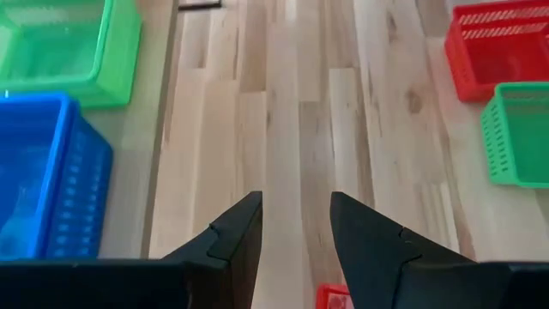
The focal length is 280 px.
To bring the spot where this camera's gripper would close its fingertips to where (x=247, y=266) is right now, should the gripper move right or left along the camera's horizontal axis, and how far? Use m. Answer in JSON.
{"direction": "left", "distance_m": 0.018}

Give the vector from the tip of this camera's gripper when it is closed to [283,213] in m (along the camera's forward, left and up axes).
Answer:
(0.232, 0.001, -0.050)

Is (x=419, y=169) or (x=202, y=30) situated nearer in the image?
(x=419, y=169)

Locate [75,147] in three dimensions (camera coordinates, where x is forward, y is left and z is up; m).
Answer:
(0.169, 0.124, 0.006)

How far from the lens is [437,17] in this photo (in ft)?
1.322

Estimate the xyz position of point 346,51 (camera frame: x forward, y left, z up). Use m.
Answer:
(0.400, -0.101, 0.152)

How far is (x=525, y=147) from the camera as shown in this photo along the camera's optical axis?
0.334 m

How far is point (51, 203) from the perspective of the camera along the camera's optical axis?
150mm

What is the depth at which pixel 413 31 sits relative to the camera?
40.0cm

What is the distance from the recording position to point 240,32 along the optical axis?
1.405 feet

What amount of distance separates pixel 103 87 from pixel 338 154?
263mm

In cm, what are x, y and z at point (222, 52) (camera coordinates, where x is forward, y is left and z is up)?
(42.0, 8.2, 15.8)

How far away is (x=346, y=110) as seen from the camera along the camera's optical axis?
373 millimetres

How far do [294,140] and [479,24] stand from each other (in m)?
0.286

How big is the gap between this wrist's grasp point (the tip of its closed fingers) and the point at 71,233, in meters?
0.150

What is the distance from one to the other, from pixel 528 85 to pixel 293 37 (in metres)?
0.292

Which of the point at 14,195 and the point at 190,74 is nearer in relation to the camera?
the point at 14,195

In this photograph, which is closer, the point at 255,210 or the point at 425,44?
the point at 255,210

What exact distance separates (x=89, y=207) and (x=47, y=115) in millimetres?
67

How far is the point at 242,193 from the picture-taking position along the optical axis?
1.159 feet

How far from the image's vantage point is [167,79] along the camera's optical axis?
0.249 m

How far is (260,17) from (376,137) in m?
0.258

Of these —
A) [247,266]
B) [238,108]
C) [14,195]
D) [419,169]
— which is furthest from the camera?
[238,108]

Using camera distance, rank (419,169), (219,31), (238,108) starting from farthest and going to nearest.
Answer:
(219,31) > (238,108) > (419,169)

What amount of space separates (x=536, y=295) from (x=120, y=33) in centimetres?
26.1

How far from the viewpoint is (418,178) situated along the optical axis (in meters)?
0.338

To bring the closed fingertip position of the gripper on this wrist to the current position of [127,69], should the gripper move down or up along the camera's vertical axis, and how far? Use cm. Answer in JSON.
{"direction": "up", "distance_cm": 9.1}
